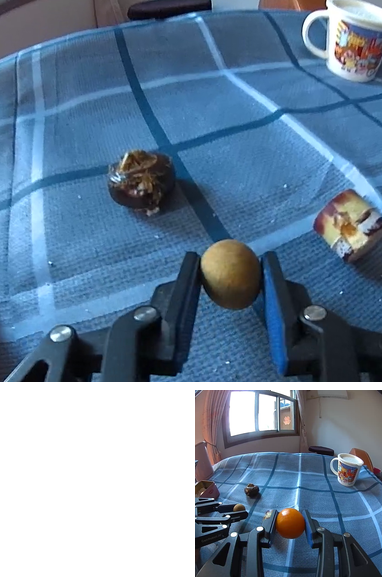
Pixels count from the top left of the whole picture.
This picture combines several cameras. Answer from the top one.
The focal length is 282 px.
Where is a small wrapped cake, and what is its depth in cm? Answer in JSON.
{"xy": [351, 231], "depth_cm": 13.1}
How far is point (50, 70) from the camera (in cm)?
24.3
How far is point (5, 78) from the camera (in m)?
0.226
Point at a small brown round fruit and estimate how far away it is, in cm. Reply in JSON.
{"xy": [230, 280], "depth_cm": 10.3}
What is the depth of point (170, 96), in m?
0.262
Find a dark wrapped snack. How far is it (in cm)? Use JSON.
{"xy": [142, 182], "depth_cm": 15.2}
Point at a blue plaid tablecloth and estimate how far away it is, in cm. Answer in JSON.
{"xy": [238, 114], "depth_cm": 24.5}
